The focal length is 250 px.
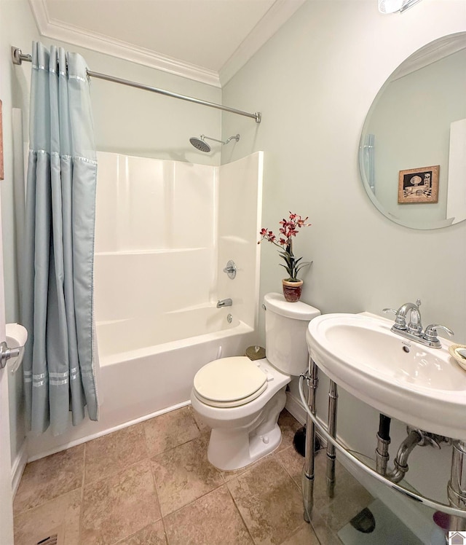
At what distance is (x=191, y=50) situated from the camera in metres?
1.90

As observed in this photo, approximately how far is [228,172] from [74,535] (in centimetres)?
235

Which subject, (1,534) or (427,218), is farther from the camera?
(427,218)

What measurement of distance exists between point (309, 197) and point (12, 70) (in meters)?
1.63

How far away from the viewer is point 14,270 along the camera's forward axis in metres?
1.23

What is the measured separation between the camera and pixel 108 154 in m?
1.92

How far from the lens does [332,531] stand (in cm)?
101

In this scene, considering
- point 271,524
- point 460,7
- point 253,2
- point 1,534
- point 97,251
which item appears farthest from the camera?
point 97,251

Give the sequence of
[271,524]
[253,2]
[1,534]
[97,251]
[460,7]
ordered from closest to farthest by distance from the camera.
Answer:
1. [1,534]
2. [460,7]
3. [271,524]
4. [253,2]
5. [97,251]

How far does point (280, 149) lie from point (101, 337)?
6.27 ft

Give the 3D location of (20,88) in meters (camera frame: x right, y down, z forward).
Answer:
(-1.13, -0.98, 1.33)

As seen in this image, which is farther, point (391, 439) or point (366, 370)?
point (391, 439)

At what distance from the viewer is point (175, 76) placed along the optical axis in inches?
82.8

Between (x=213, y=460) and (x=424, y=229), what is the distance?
146 centimetres

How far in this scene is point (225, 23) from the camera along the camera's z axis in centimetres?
164

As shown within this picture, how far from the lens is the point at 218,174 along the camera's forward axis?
2.35m

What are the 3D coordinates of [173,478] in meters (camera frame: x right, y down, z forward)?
(-0.30, 1.02, 1.24)

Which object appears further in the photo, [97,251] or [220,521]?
[97,251]

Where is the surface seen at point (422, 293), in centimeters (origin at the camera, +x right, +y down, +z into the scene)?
(73, 8, 95)

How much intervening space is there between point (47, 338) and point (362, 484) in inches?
65.6

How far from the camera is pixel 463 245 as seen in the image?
2.74 feet

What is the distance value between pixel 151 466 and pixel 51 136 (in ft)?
5.69

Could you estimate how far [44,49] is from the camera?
1.22m
